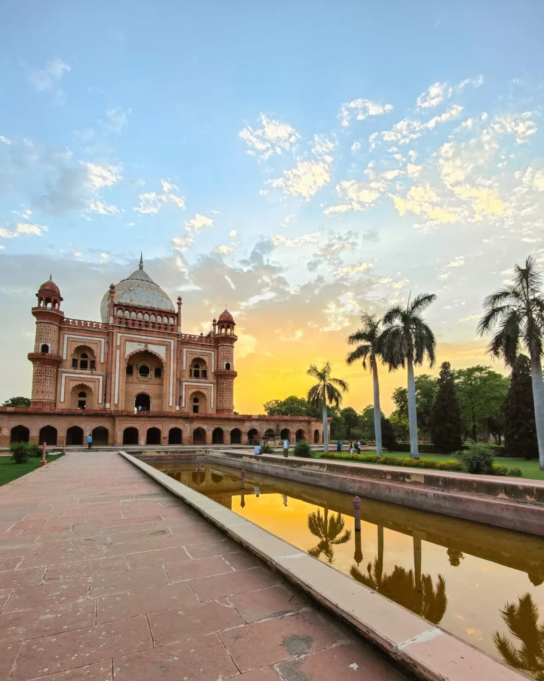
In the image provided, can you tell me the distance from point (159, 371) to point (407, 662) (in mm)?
38638

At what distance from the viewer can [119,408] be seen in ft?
113

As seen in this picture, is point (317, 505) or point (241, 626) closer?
point (241, 626)

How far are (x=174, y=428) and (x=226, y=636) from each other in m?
34.1

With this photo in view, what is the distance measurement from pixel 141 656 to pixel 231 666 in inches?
21.9

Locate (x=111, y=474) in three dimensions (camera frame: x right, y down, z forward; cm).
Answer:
(-472, 394, 1141)

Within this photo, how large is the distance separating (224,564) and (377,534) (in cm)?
466

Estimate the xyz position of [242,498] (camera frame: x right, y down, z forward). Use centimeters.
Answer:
(-85, 462, 1136)

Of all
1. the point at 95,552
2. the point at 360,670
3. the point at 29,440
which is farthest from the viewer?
the point at 29,440

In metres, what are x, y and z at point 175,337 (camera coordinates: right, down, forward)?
(-9.74, -0.33, 39.06)

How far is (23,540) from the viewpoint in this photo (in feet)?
15.3

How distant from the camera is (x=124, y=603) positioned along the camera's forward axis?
9.87 feet

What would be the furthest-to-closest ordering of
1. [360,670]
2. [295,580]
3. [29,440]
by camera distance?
[29,440]
[295,580]
[360,670]

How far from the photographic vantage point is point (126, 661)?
226 cm

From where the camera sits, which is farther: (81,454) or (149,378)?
(149,378)

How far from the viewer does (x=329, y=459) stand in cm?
1992

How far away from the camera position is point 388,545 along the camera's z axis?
680 centimetres

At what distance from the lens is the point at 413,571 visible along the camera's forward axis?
219 inches

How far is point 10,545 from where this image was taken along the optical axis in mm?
4477

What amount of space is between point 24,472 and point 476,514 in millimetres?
12682

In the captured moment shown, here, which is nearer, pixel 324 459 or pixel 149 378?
pixel 324 459

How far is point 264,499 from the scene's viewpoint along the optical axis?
1139 cm

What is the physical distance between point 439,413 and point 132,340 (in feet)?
90.1
